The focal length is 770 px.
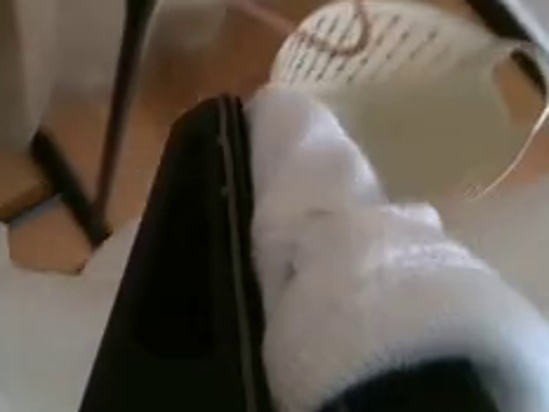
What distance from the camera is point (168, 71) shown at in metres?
1.491

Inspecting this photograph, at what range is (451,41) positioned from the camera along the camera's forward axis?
132.3 cm

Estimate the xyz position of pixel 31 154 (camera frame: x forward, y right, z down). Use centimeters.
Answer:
(135.8, -44.2, -9.4)

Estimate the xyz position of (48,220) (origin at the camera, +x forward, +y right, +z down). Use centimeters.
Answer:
(133.1, -40.1, 2.4)

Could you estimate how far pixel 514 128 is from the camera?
4.127 feet

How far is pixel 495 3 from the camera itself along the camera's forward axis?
1673 mm

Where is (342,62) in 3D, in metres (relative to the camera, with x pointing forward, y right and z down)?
(1.429, 0.119, -0.266)

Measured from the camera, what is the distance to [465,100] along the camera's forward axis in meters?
1.352

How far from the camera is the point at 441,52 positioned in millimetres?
1352

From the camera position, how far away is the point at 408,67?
1412mm

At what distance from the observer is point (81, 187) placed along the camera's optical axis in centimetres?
135.2

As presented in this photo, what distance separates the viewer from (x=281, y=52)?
46.54 inches
